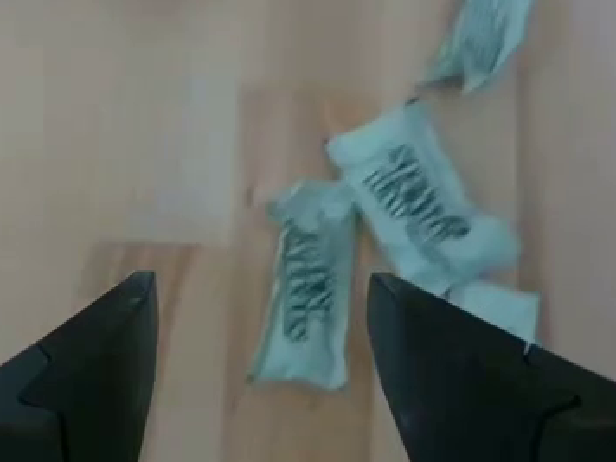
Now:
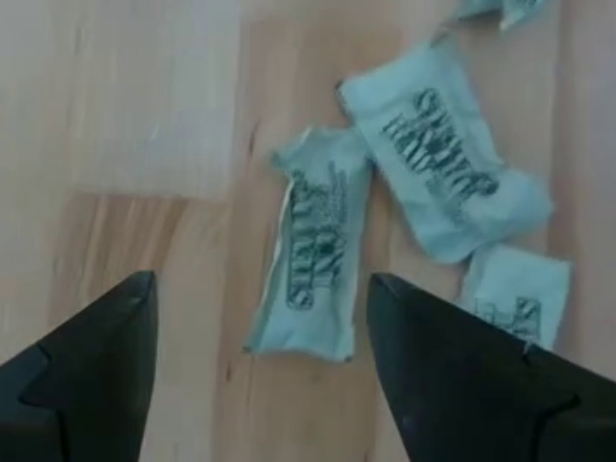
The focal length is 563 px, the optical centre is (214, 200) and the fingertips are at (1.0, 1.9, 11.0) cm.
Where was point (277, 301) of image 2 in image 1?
[276, 335]
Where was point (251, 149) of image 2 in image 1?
[250, 202]
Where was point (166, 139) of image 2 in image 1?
[174, 193]
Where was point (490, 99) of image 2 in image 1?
[459, 152]
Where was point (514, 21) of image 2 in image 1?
[474, 87]
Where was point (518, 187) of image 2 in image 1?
[488, 229]
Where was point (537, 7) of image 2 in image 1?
[494, 74]
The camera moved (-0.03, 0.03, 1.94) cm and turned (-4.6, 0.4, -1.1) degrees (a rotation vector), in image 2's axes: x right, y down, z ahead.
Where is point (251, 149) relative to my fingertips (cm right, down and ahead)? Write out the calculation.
In image 1: (250, 202)
Lens distortion: small
Corrected for the turn = (250, 202) rotated by (4.6, -0.4, 1.1) degrees = (247, 157)
Shift in y = 157 - 149 = 8 px, too small to triangulate
Depth by eye: about 14.5 cm
Right of the camera = (x - centre x) * depth / focal length = (251 - 214) * 14.5 / 563 = 1.0 cm
Down from the camera = (y - centre y) * depth / focal length = (149 - 200) * 14.5 / 563 = -1.3 cm
From the fingertips = (right, down, depth) - fingertips = (1.0, -1.3, 14.5) - (1.0, 1.9, 11.0) = (0.0, -3.2, 3.5) cm
Would closing now pinch that exact spot? no
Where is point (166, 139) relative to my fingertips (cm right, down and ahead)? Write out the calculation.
In image 1: (174, 193)
Lens distortion: small
Corrected for the turn = (174, 193) rotated by (4.6, -0.4, 1.1) degrees = (170, 147)
Shift in y = 147 - 139 = 8 px, too small to triangulate
Depth by eye: about 14.3 cm
Right of the camera = (x - centre x) * depth / focal length = (166 - 214) * 14.3 / 563 = -1.2 cm
Down from the camera = (y - centre y) * depth / focal length = (139 - 200) * 14.3 / 563 = -1.5 cm
From the fingertips = (right, down, depth) - fingertips = (-1.2, -1.5, 14.3) - (1.0, 1.9, 11.0) = (-2.2, -3.4, 3.3) cm
Would closing now pinch that exact spot? no
